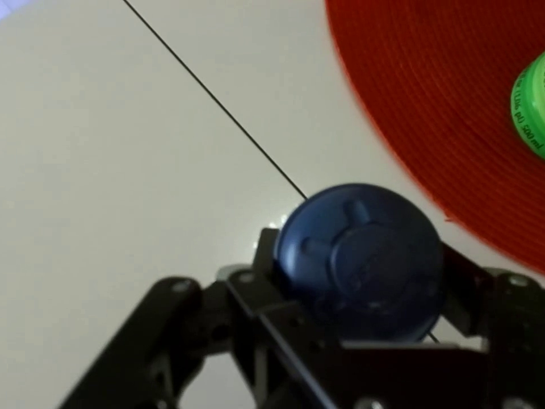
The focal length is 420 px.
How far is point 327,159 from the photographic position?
0.219m

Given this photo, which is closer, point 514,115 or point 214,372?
point 214,372

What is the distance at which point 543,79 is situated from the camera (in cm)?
20.5

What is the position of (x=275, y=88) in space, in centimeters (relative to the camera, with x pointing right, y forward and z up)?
(0.1, 22.7, 6.3)

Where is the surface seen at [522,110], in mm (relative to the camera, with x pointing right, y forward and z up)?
(131, 218, 49)

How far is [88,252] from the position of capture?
0.198 meters

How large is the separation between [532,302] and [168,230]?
15.2 cm

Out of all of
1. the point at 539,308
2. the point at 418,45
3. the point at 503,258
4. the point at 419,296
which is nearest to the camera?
the point at 539,308

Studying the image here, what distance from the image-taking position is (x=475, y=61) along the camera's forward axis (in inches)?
9.38

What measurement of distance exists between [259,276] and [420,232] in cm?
5.4

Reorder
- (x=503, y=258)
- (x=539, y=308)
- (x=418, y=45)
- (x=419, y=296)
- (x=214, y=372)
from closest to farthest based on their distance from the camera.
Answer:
(x=539, y=308)
(x=419, y=296)
(x=214, y=372)
(x=503, y=258)
(x=418, y=45)

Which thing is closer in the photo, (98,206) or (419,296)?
(419,296)

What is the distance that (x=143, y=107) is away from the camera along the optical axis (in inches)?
8.58

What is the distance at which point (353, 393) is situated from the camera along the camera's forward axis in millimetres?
72

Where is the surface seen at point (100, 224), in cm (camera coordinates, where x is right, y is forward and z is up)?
(-8.3, 20.2, -1.0)

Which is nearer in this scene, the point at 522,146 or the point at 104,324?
the point at 104,324

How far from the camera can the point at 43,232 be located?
199 millimetres

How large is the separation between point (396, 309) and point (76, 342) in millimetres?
145

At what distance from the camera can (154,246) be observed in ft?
0.660

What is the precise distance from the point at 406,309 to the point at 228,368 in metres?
0.099

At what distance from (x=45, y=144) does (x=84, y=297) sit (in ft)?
0.263

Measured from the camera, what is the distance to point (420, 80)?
0.232 meters
